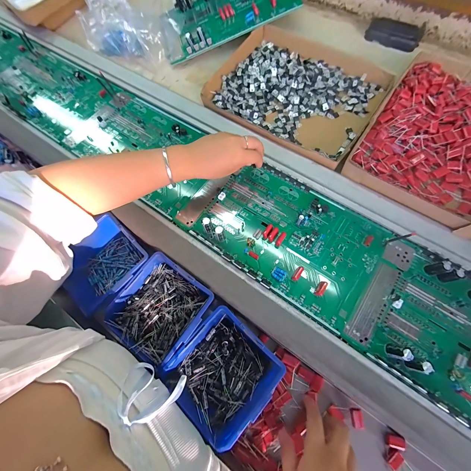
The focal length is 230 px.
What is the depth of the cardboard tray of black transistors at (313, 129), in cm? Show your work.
Edges: (230, 56), (366, 124)
Actual span ≈ 30.6 cm
Span in the image = √((366 − 230)² + (124 − 56)²) = 152 px
Distance = focal length × actual span / span in the image = 230 × 30.6 / 152 = 46.3 cm
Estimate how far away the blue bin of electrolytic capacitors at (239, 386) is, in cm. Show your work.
Edges: (261, 342), (187, 418)
Actual span ≈ 14.3 cm
Span in the image = √((261 − 187)² + (418 − 342)²) = 106 px
Distance = focal length × actual span / span in the image = 230 × 14.3 / 106 = 31.0 cm
